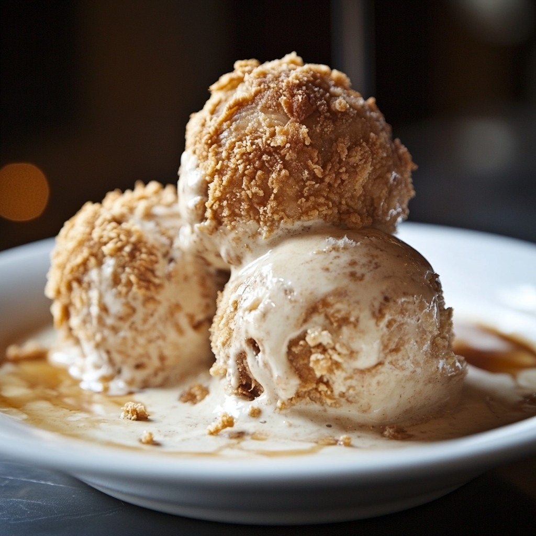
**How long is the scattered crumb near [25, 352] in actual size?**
Approx. 1.2 centimeters

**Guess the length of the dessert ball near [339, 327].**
Approx. 5.7 centimeters

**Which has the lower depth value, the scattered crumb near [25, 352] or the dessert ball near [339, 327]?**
The dessert ball

